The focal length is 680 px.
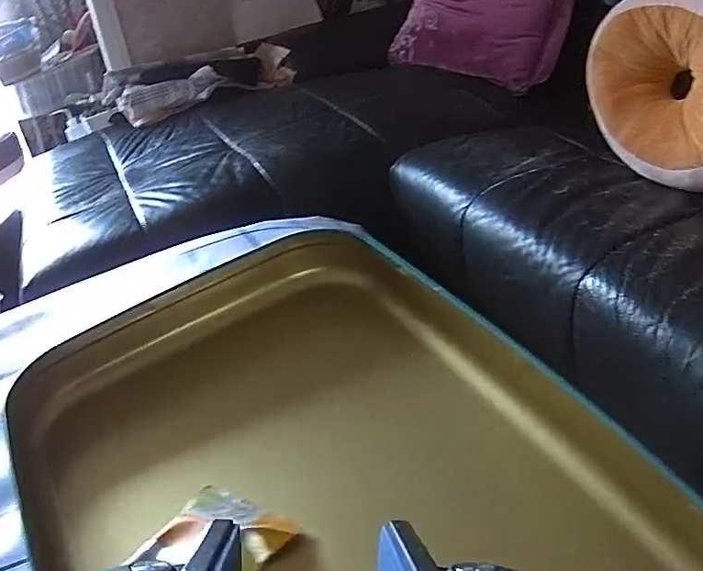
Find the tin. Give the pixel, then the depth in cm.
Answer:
(350, 367), 31.2 cm

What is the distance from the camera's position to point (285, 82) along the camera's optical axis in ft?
5.90

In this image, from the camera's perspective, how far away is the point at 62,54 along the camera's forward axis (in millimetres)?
2085

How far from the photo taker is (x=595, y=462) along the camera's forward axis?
0.768 feet

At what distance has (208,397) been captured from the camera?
12.26 inches

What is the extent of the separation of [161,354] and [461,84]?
4.272 feet

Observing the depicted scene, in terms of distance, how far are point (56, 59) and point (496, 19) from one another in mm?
1427

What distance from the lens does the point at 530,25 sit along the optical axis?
143.2 cm

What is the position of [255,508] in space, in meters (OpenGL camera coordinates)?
(-0.036, -0.084, -0.251)

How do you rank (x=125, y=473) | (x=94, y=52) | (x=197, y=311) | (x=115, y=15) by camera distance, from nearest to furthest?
(x=125, y=473) < (x=197, y=311) < (x=115, y=15) < (x=94, y=52)

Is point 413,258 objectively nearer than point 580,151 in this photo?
No

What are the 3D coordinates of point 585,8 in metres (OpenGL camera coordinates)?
(0.530, 0.640, -1.422)

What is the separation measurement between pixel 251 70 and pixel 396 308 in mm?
1603

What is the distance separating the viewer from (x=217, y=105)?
166.3 centimetres

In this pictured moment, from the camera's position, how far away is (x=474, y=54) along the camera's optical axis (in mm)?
1542

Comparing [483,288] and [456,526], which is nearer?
[456,526]

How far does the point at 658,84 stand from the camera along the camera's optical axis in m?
0.94

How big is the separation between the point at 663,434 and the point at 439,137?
0.76m
